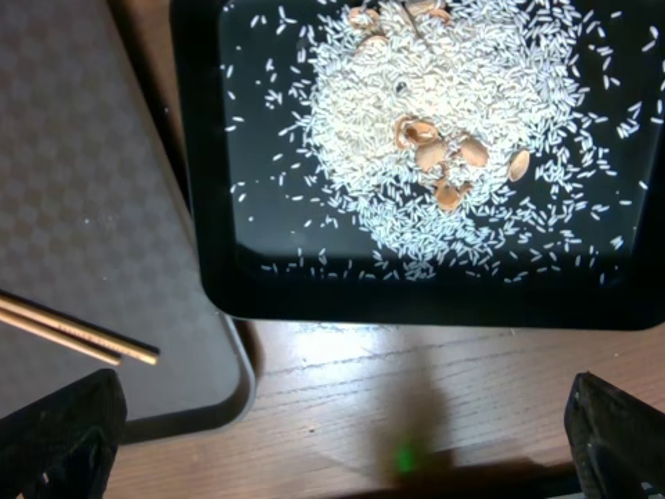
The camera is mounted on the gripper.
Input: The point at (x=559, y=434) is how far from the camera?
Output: 32.6 centimeters
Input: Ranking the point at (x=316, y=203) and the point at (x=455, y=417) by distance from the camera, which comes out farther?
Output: the point at (x=455, y=417)
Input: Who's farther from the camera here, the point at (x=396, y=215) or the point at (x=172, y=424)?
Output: the point at (x=172, y=424)
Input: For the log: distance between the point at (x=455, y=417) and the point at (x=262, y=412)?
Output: 14.3 centimeters
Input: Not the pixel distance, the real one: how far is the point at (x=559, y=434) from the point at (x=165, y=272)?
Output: 30.5 centimeters
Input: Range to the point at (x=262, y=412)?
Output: 34.1 centimeters
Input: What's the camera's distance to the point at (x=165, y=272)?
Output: 30.5 centimeters
